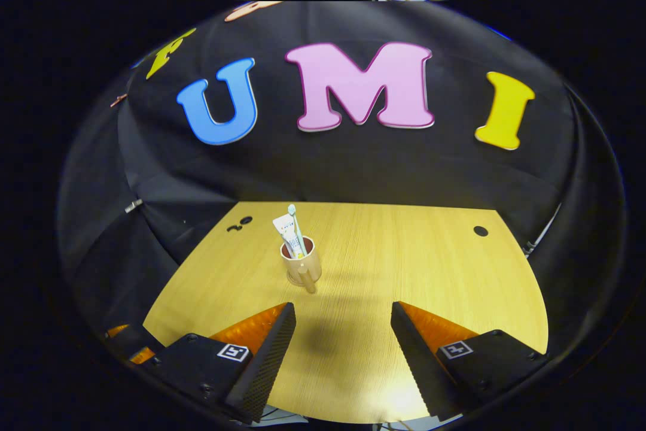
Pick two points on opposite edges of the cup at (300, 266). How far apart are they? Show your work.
Physical span ≈ 7.4 cm
Edges: (287, 270), (319, 261)
Apparent span = √((319 − 287)² + (270 − 261)²) = 33 px
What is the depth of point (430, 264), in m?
0.44
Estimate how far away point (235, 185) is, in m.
0.69
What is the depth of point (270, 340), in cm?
8.5
